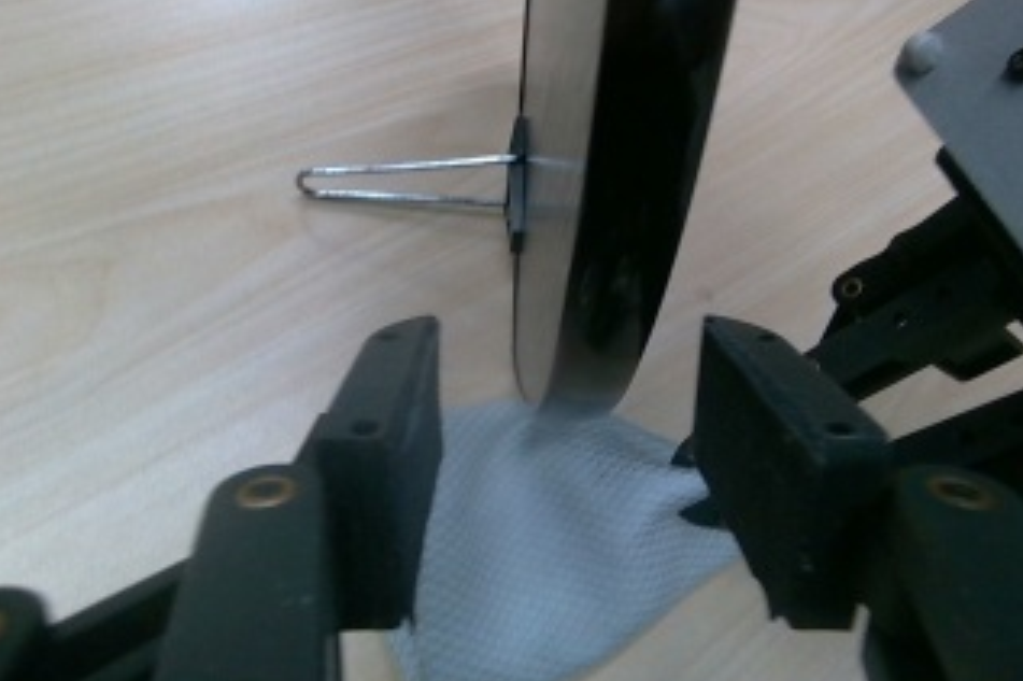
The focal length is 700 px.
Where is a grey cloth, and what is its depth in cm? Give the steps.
Location: (563, 553)
Edges: (490, 404), (590, 666)
Size in the image = √((590 - 490)² + (666 - 404)²) = 280 px
Real size ≈ 7.8 cm
Depth = focal length · real size / size in the image = 700 · 7.8 / 280 = 19.5 cm
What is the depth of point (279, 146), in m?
0.239
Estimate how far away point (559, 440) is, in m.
0.200
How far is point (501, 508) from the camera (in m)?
0.190
